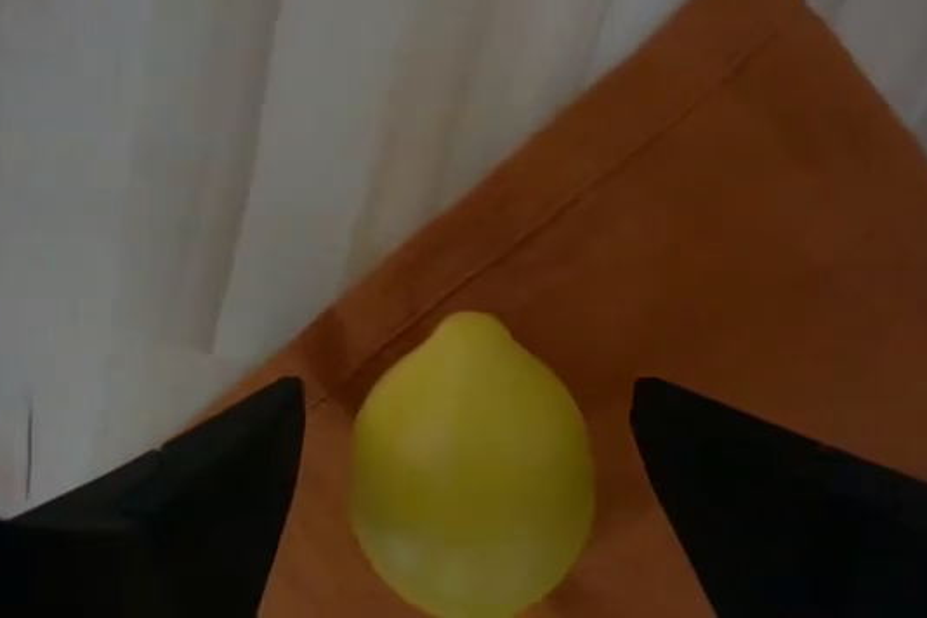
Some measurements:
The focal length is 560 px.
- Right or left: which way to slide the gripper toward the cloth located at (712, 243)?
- right
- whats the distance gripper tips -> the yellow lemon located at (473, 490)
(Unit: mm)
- 28 mm
